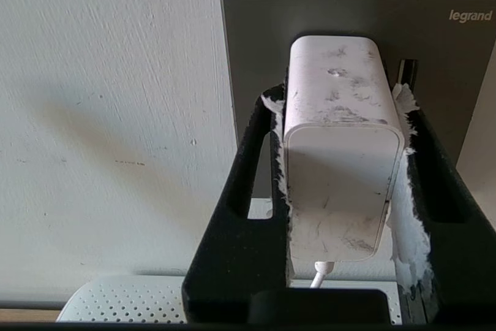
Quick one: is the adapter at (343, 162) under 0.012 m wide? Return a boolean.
False
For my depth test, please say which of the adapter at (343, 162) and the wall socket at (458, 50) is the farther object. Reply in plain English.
Depth comparison of the adapter at (343, 162) and the wall socket at (458, 50): the farther is the wall socket.
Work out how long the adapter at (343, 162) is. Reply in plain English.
The longest side of the adapter at (343, 162) is approximately 0.072 m.
